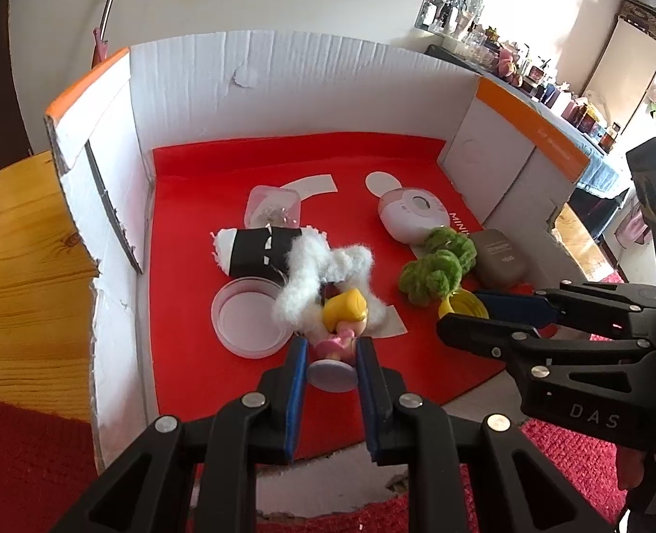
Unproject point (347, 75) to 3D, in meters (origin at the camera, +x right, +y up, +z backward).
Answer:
(0.014, 0.139, -0.180)

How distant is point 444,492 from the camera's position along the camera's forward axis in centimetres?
4.4

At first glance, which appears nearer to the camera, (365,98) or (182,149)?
(182,149)

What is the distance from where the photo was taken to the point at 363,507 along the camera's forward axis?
0.230 feet

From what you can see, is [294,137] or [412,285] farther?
[294,137]

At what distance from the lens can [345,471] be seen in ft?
0.310

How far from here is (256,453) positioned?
0.065 metres

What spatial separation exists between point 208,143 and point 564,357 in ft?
0.778

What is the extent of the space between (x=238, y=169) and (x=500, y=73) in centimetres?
122.6

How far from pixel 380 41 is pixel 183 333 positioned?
1.263 meters

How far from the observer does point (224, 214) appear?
7.13 inches

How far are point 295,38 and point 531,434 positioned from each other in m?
0.294

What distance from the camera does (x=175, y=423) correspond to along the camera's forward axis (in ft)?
0.209

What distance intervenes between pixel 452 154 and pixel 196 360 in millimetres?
276

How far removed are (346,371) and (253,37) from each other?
195 millimetres

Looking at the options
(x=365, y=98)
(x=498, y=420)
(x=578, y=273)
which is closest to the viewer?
(x=498, y=420)

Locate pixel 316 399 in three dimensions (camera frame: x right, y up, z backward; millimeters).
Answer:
(-5, -60, -123)

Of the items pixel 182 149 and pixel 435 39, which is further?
pixel 435 39

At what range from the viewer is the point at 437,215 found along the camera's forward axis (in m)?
0.188

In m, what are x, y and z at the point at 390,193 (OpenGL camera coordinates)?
(0.044, 0.051, -0.198)

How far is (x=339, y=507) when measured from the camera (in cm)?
7.0

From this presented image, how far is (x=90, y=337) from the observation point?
0.249 feet

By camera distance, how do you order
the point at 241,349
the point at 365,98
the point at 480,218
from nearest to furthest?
the point at 241,349 → the point at 365,98 → the point at 480,218
